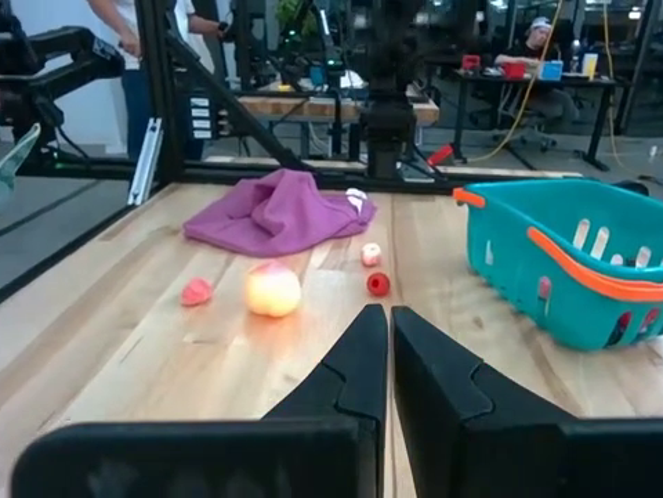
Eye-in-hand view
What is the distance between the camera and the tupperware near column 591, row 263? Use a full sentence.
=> The camera sees the tupperware near column 591, row 263 at a depth of 0.315 metres.
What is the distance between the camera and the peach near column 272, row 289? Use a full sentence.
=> The camera sees the peach near column 272, row 289 at a depth of 0.399 metres.
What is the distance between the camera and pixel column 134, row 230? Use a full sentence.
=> The camera sees pixel column 134, row 230 at a depth of 0.597 metres.
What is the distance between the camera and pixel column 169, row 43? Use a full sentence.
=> The camera sees pixel column 169, row 43 at a depth of 0.696 metres.
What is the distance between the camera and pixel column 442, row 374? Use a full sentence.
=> The camera sees pixel column 442, row 374 at a depth of 0.070 metres.
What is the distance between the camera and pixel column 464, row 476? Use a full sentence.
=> The camera sees pixel column 464, row 476 at a depth of 0.056 metres.
